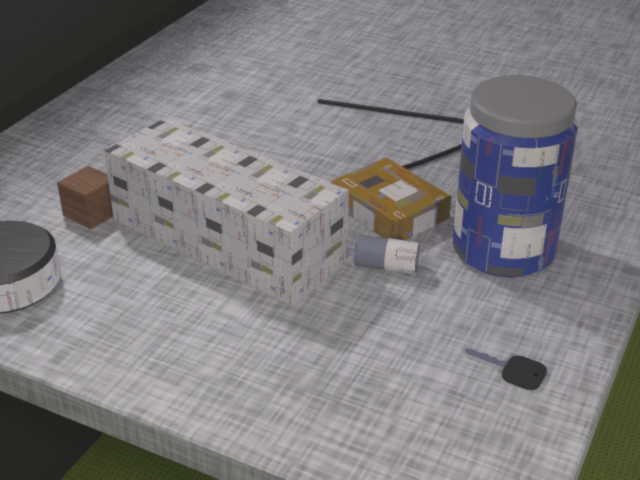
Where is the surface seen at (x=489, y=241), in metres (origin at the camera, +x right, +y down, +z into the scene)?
(0.134, 0.001, 0.780)

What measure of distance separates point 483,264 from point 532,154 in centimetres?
10.9

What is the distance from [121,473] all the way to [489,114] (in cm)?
91.1

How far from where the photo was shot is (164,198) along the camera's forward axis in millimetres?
806

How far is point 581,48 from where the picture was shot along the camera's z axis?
1163 mm

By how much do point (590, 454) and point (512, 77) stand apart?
844mm

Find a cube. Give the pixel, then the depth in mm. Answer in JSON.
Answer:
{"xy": [86, 197], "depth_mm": 837}

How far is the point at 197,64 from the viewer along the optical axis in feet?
3.697

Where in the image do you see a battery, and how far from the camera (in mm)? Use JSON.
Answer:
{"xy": [386, 254], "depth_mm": 792}

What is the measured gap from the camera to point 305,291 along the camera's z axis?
0.778m

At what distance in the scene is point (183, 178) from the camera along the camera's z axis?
0.790m

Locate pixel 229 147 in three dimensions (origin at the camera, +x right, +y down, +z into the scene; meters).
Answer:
(-0.076, -0.078, 0.830)

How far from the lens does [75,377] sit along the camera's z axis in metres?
0.705

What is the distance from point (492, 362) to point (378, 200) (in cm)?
19.7

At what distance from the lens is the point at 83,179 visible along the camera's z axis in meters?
0.856

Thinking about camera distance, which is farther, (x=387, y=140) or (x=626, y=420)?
(x=626, y=420)

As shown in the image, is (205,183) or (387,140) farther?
(387,140)

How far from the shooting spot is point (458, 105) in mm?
1045
